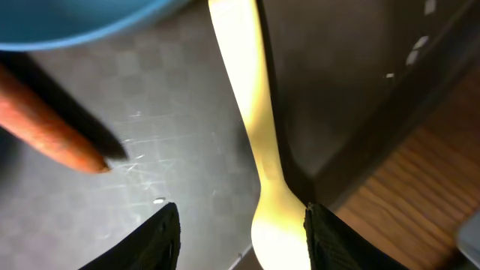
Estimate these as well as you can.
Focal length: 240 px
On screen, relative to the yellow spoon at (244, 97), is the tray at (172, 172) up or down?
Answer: down
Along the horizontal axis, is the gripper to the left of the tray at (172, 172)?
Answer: no
